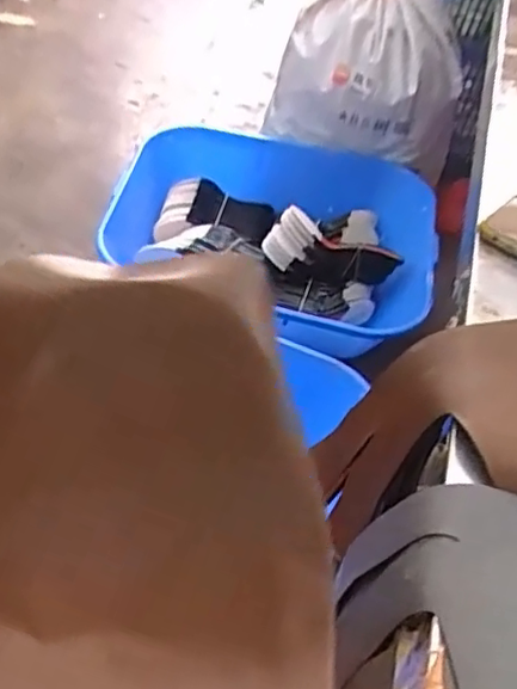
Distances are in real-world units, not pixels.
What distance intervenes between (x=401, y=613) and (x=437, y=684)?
1.82 inches

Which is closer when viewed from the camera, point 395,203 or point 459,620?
point 459,620

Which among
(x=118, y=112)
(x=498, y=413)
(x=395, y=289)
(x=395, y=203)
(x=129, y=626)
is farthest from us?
(x=118, y=112)

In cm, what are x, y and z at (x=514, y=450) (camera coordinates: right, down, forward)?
(12.7, 5.4, 37.0)

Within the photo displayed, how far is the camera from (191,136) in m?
1.668

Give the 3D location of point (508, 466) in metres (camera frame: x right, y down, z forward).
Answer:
(0.124, 0.062, 0.368)

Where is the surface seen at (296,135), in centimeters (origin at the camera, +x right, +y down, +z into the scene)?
(7.9, -45.0, 162.5)

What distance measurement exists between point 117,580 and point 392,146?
1458mm

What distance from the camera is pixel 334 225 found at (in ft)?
5.178

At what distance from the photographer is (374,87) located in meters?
1.464

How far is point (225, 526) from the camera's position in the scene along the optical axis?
0.617 feet

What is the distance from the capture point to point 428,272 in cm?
135.8

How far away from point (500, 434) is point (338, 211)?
132.4 cm

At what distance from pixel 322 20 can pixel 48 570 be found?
1.458 metres

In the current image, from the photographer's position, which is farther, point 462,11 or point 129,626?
point 462,11

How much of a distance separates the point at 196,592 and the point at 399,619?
18.3cm

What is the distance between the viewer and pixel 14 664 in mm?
168

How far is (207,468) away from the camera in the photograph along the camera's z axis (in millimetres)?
190

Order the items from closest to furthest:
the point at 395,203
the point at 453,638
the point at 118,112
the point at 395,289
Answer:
the point at 453,638 < the point at 395,289 < the point at 395,203 < the point at 118,112

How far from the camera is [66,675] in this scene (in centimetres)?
16.9

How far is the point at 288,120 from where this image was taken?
1.607 meters

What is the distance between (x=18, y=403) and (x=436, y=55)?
1460 millimetres

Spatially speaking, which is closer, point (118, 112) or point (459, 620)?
point (459, 620)
